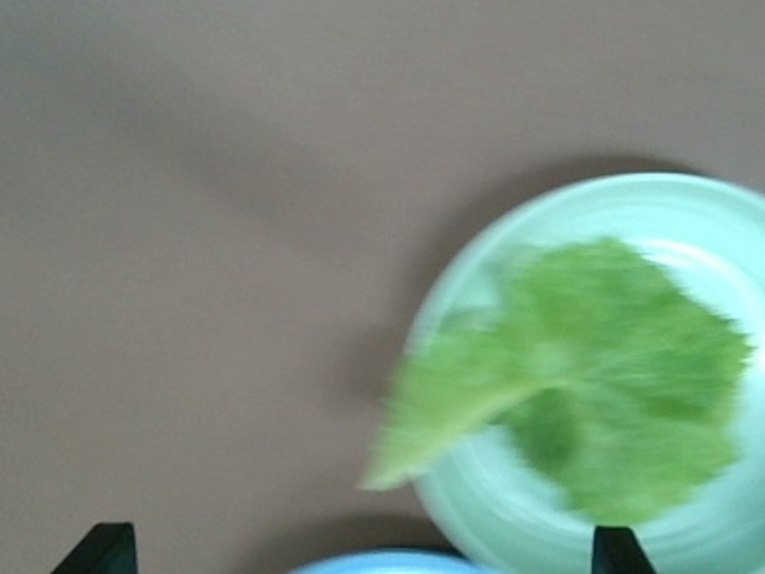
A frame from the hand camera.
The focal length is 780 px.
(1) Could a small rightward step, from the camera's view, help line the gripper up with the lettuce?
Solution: yes
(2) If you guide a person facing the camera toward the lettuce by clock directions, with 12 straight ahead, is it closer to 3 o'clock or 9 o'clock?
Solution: 9 o'clock
